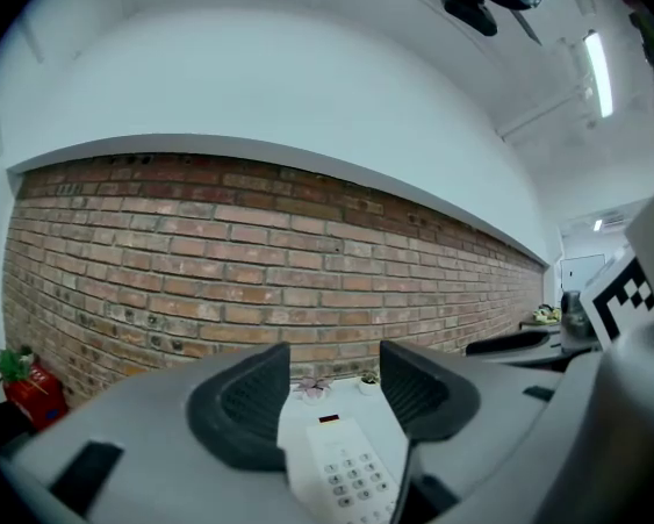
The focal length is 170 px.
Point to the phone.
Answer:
(345, 473)

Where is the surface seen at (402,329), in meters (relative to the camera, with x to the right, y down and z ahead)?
(0.289, 0.261, 0.619)

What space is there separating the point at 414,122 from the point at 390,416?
1.06m

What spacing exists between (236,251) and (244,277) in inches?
3.09

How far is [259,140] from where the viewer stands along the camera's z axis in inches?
15.34

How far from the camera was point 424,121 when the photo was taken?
630 mm

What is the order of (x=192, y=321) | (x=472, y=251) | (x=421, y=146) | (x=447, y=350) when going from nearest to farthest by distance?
1. (x=192, y=321)
2. (x=421, y=146)
3. (x=447, y=350)
4. (x=472, y=251)

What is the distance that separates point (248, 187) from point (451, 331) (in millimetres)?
1045

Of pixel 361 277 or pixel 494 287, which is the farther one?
pixel 494 287

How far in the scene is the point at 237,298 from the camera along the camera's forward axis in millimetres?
468

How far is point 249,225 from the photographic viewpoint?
502 mm

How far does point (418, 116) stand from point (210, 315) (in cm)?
114.3

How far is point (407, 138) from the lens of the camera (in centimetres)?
56.2

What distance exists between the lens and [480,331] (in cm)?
79.1

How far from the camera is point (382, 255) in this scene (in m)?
0.63

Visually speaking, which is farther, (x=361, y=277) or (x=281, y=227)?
(x=361, y=277)

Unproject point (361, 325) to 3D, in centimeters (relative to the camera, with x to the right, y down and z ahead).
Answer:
(11.7, 21.8, 57.0)

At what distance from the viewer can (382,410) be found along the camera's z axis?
35.7 cm
